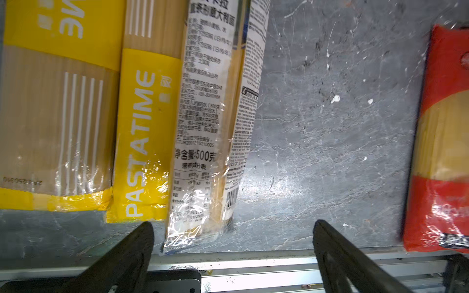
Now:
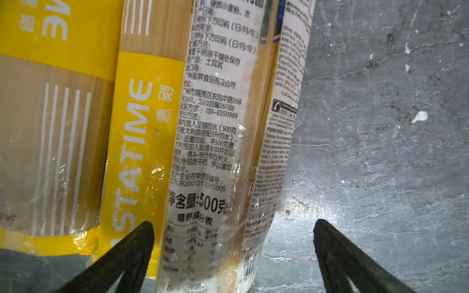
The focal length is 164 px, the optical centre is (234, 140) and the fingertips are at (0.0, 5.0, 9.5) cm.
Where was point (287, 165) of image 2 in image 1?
[253, 133]
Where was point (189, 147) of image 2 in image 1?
[189, 118]
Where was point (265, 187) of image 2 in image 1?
[239, 145]
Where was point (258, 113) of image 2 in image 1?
[233, 95]
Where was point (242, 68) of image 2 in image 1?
[222, 66]
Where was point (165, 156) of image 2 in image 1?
[167, 128]
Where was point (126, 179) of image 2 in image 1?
[136, 147]
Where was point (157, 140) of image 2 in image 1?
[160, 116]
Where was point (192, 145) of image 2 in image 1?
[190, 117]
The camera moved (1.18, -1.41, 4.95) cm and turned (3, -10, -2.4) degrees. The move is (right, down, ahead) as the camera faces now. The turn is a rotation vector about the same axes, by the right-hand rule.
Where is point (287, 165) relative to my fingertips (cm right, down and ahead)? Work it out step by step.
Same point in image 1: (253, 133)
Lens distortion: small, but non-square pixels can throw off triangulation
Estimated depth ~ 13.6 cm
Right of the camera = (x - centre x) * depth / focal length = (287 - 234) * 13.6 / 164 = 4.4 cm
Down from the camera = (y - centre y) * depth / focal length = (165 - 140) * 13.6 / 164 = 2.1 cm
Offset = (right, down, depth) - fingertips = (4.4, 2.1, 13.6) - (0.0, 5.0, 9.5) = (4.4, -2.9, 4.1) cm
Is that point where the fingertips would close? no
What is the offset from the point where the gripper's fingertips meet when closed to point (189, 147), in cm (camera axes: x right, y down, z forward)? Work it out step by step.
Same point in image 1: (189, 118)
Lens distortion: small
Without the rotation = (189, 118) rotated by (-3, 10, 2.4) degrees = (220, 126)
Parallax in x = 220 - 189 = 31 px
Pixels from centre = 220 - 234 = -14 px
Depth = (focal length * move right - pixels from centre * move ahead) / parallax = (164 * 1.18 - (-14) * 4.95) / 31 = (193.52 - (-69.3)) / 31 = 262.82 / 31 = 8.5 cm
Right of the camera = (x - centre x) * depth / focal length = (189 - 234) * 8.5 / 164 = -2.3 cm
Down from the camera = (y - centre y) * depth / focal length = (147 - 140) * 8.5 / 164 = 0.4 cm
Offset = (right, down, depth) - fingertips = (-2.3, 0.4, 8.5) - (0.0, 5.0, 9.5) = (-2.3, -4.6, -1.0) cm
Is that point where the fingertips would close? no
